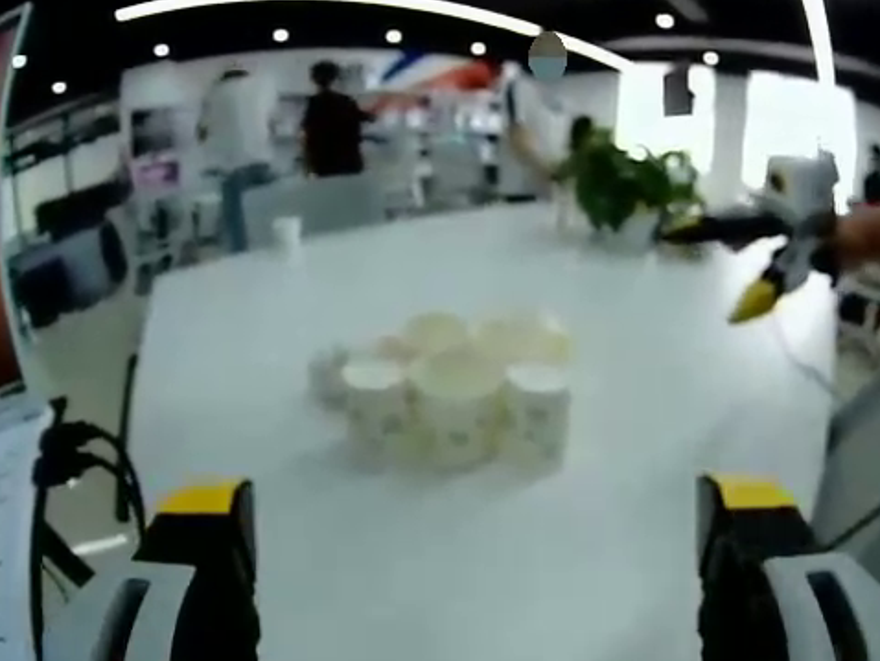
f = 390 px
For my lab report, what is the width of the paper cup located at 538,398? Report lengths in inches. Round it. 2
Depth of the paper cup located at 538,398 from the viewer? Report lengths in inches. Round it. 11
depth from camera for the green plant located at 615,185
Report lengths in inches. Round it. 33
